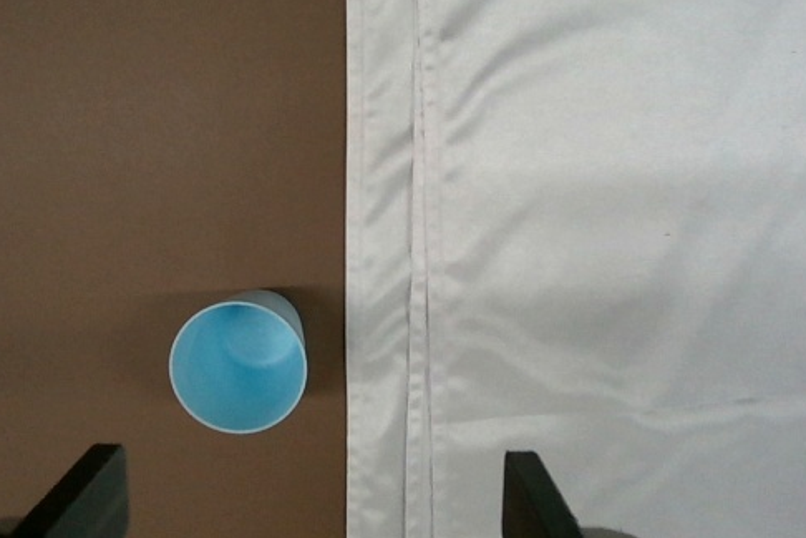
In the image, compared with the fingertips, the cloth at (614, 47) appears higher.
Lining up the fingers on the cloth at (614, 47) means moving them 7.0 inches to the right and 6.4 inches up.
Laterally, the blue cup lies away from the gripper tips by 2.8 inches to the left.
